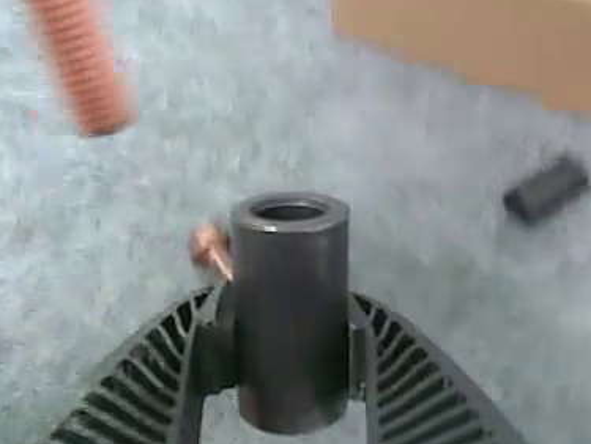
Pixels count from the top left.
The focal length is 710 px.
distance camera to pixel (297, 359)	12.1 centimeters
straight-line distance pixel (229, 323) to the black sleeve located at (287, 288)	1.4 centimeters
Distance (pixel (207, 170), pixel (330, 372))	20.6 centimeters
the black sleeve located at (287, 288) depth	11.7 centimeters
measured depth of pixel (237, 443)	26.2 centimeters
camera range to pixel (229, 323)	12.3 centimeters
estimated depth of pixel (243, 247)	11.9 centimeters
